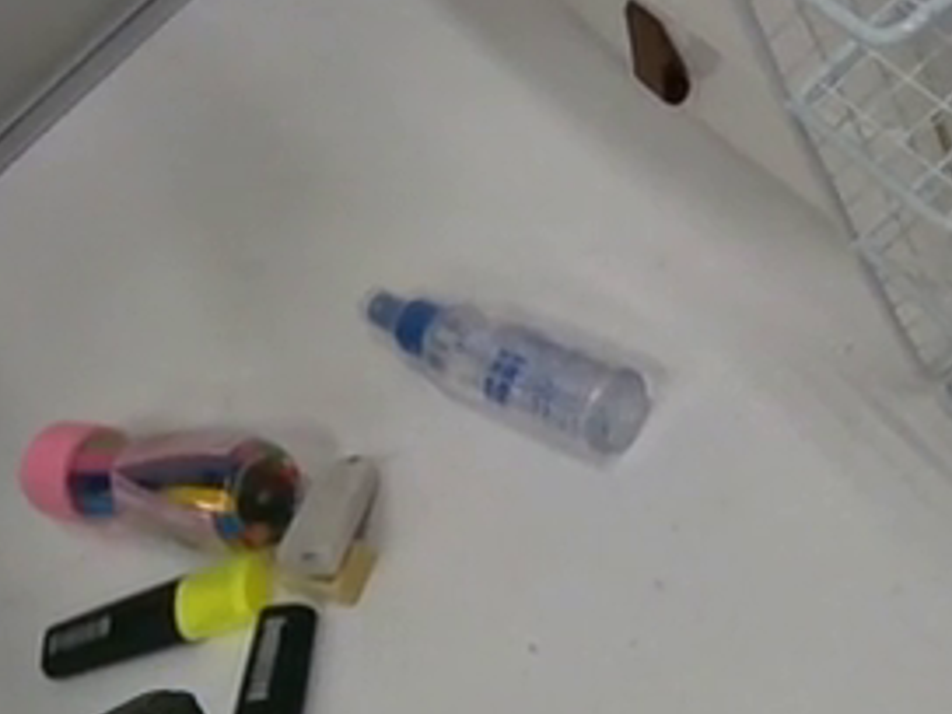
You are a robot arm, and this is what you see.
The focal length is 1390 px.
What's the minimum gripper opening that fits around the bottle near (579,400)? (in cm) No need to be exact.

3

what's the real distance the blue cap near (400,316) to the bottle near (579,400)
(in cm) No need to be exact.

9

